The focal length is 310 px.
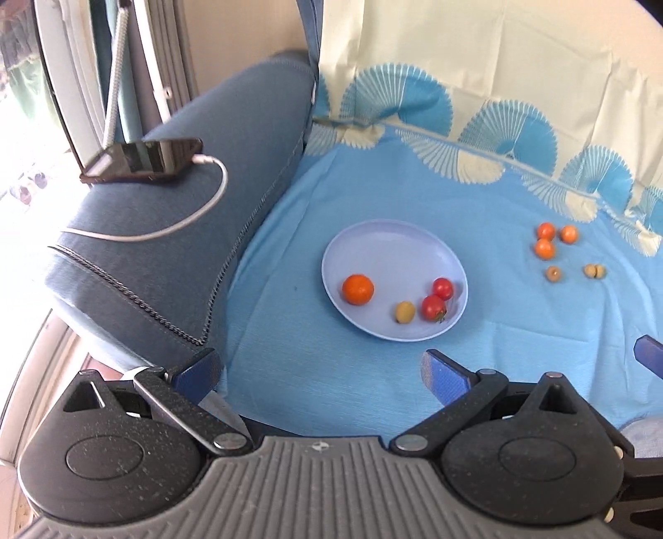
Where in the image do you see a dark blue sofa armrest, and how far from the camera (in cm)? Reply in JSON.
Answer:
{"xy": [174, 231], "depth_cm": 26.6}

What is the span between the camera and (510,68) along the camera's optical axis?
0.462 meters

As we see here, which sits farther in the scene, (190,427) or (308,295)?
(308,295)

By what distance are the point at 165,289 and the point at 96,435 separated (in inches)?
8.94

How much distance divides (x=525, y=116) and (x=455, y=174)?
0.254m

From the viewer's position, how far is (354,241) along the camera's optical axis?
0.427 meters

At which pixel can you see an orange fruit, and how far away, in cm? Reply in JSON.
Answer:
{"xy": [357, 289], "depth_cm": 36.2}

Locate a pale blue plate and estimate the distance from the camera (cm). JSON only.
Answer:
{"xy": [373, 245], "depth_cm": 43.0}

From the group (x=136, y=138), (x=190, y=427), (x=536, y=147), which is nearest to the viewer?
(x=190, y=427)

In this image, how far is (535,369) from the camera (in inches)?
12.72

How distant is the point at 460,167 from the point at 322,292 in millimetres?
424

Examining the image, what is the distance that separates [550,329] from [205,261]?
47.1 centimetres

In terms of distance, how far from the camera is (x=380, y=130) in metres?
0.619

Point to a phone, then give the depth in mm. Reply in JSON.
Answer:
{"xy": [143, 159], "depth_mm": 285}

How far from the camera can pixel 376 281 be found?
0.397 metres

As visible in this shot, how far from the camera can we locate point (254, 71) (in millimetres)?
524

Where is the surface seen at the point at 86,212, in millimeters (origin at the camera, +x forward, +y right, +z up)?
(243, -243, 67)

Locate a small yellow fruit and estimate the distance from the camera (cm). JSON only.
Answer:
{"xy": [404, 311], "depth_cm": 35.3}

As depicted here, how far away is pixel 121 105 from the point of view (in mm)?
574

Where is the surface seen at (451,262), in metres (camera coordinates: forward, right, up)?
(0.405, 0.178, 0.022)

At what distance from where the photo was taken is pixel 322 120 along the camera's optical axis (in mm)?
623

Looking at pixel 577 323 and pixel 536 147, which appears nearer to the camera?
pixel 577 323
